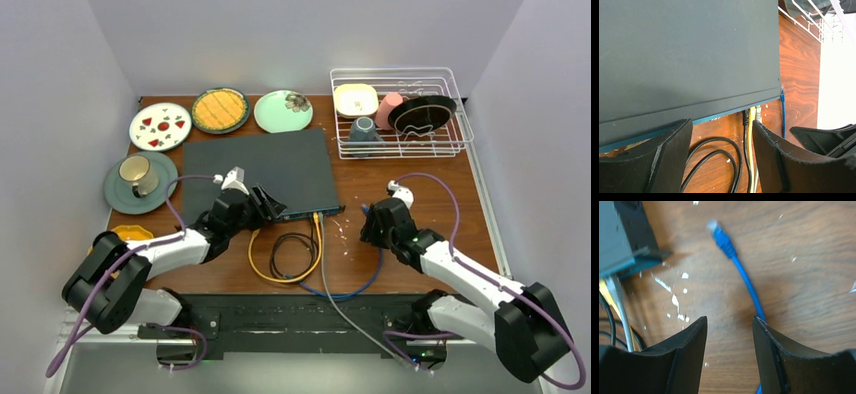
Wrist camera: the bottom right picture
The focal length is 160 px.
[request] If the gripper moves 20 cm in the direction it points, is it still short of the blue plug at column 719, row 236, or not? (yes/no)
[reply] No
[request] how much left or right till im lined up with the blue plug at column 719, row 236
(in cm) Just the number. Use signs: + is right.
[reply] -0.9
